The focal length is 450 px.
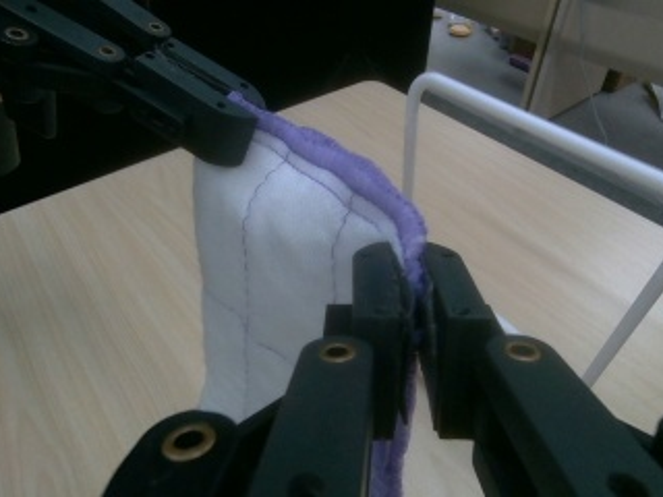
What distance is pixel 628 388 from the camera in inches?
12.14

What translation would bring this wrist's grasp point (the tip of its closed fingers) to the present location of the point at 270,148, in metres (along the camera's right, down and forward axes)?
(-0.036, -0.040, 0.039)

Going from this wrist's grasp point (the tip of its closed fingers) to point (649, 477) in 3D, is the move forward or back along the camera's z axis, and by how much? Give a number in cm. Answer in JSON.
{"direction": "back", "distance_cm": 6.9}

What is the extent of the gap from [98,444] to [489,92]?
6.685 feet

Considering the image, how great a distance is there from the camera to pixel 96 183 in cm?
49.5

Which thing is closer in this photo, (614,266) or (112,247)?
(614,266)

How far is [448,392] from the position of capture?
7.4 centimetres

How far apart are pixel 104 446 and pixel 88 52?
25.6 cm

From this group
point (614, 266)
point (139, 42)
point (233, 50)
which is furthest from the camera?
point (233, 50)

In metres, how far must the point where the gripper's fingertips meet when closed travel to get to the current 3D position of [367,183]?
0.02

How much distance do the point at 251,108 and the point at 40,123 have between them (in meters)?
0.07

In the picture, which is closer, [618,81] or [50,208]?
[50,208]

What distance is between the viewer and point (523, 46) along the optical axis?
213.5cm

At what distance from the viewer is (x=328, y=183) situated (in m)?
0.12

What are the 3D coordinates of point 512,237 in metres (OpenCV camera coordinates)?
(0.175, -0.011, 0.422)

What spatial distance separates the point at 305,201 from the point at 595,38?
167.7 cm

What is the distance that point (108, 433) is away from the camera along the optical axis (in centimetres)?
30.3

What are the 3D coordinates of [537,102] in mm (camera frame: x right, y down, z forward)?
(777, -550, 1642)

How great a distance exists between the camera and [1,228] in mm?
447

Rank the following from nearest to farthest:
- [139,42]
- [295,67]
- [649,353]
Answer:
[139,42] → [649,353] → [295,67]

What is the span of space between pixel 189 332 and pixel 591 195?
420mm

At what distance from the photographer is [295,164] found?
13.3cm

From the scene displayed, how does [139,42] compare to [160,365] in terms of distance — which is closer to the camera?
[139,42]

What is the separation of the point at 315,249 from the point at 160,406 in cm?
25.4

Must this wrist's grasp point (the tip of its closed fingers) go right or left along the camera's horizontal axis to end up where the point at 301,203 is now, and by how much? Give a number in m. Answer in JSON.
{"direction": "left", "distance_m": 0.024}

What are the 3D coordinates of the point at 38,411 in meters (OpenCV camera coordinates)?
(-0.198, 0.110, 0.316)

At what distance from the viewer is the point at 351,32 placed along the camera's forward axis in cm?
145.6
